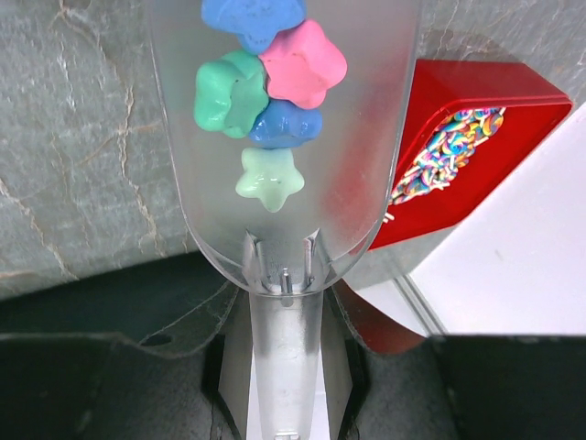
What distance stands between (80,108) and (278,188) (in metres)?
0.157

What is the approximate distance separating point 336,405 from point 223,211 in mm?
57

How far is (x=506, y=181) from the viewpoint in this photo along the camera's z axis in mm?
584

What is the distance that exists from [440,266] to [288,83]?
2.363ft

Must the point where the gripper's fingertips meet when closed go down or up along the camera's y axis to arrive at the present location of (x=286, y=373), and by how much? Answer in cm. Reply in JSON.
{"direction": "down", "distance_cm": 3.4}

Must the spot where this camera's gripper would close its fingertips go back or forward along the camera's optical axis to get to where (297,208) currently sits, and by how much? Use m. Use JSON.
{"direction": "back", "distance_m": 0.051}

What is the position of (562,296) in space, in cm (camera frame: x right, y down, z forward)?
(41.4, 11.5, 54.0)

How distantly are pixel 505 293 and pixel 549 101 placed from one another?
42.3cm

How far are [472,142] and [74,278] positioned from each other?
0.415 metres

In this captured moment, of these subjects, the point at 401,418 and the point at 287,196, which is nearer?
the point at 401,418

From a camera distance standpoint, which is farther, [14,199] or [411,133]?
[411,133]

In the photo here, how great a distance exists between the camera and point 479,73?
286 mm

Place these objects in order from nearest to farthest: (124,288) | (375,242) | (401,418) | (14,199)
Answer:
(401,418) < (14,199) < (124,288) < (375,242)

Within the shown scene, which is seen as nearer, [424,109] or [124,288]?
[424,109]

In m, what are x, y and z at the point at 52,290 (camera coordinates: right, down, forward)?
(-0.201, 0.058, 0.297)

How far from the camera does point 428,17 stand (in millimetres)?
246

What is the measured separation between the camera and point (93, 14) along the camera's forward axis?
16.1 centimetres

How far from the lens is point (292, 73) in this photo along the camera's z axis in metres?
0.081

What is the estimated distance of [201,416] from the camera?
6.3 cm

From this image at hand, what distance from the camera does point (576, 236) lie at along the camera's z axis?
1.684 ft

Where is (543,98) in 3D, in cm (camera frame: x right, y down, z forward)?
(21.0, -10.2, 29.5)

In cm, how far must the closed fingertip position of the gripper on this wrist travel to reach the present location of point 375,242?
25.2

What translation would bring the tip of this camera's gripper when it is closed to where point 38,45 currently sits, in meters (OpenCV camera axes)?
(-0.114, -0.101, 0.013)

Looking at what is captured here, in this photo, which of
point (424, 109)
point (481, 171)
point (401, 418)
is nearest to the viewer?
point (401, 418)

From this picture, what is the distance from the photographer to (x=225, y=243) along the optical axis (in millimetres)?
102

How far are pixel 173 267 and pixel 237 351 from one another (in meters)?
0.264

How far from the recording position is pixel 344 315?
88 millimetres
